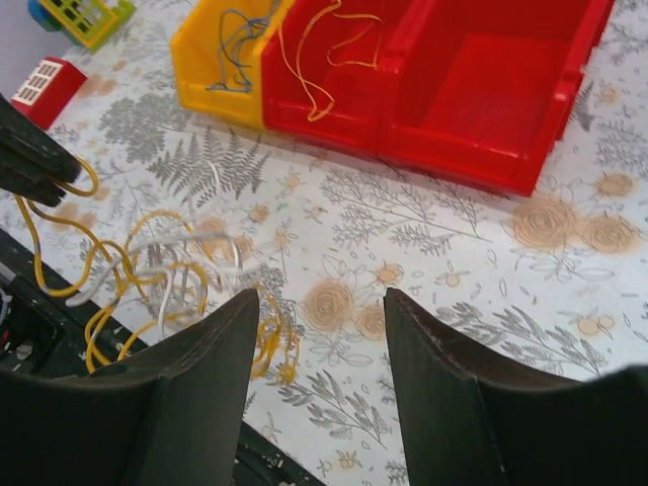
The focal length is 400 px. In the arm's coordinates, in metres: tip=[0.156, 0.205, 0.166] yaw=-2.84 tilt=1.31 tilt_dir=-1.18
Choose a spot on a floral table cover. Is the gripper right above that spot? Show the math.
Floral table cover: pixel (539, 275)
Spot straight below the gripper: (396, 360)
Offset right in the picture ≈ 0.104 m
Offset up in the picture ≈ 0.051 m
Picture right, in the arm's axes = (cos(yaw), sin(yaw)) = (cos(-2.84), sin(-2.84)) = (-0.955, -0.297)
Picture up, in the arm's axes = (-sin(yaw), cos(yaw)) = (0.297, -0.955)
Move = offset right · picture right + offset up · picture up = 0.104 · (-0.955, -0.297) + 0.051 · (0.297, -0.955) = (-0.084, -0.080) m
Target = tip + move = (0.156, 0.205) + (-0.084, -0.080) = (0.072, 0.125) m
Length of the move = √((-0.084)² + (-0.080)²) = 0.116 m
Lined up (within 0.02 m)? 0.116 ≥ 0.02, so no
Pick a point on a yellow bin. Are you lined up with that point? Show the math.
Yellow bin: pixel (235, 100)
Spot straight below the gripper: (396, 360)
Offset right in the picture ≈ -0.130 m
Offset up in the picture ≈ 0.246 m
Picture right, in the arm's axes = (cos(yaw), sin(yaw)) = (cos(-2.84), sin(-2.84)) = (-0.955, -0.297)
Picture up, in the arm's axes = (-sin(yaw), cos(yaw)) = (0.297, -0.955)
Move = offset right · picture right + offset up · picture up = -0.130 · (-0.955, -0.297) + 0.246 · (0.297, -0.955) = (0.197, -0.196) m
Target = tip + move = (0.156, 0.205) + (0.197, -0.196) = (0.353, 0.009) m
Length of the move = √(0.197² + (-0.196)²) = 0.278 m
Lined up (within 0.02 m)? 0.278 ≥ 0.02, so no
